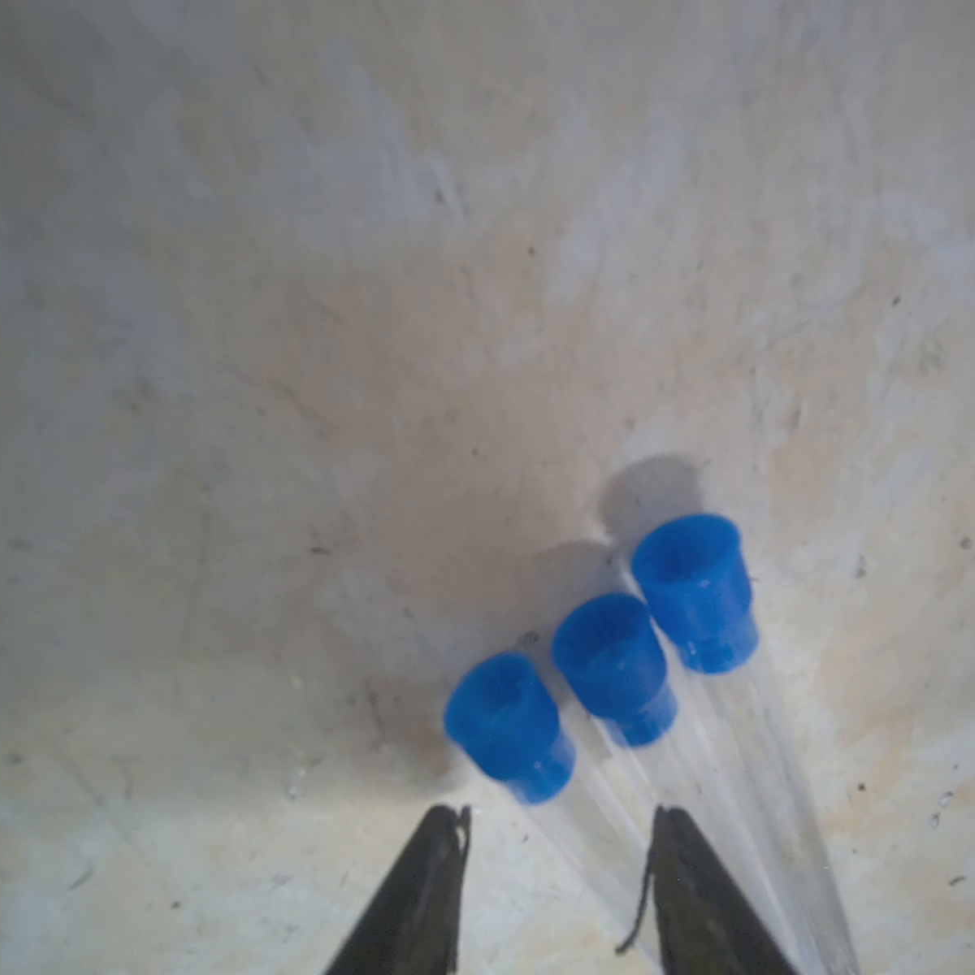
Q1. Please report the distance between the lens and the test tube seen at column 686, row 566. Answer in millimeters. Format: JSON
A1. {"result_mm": 77}

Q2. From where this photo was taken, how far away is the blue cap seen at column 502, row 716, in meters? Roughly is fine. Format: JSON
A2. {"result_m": 0.08}

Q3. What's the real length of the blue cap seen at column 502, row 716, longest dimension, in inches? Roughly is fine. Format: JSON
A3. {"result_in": 1}

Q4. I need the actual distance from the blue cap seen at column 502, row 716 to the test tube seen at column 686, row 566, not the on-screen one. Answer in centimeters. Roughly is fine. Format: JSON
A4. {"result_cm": 3}

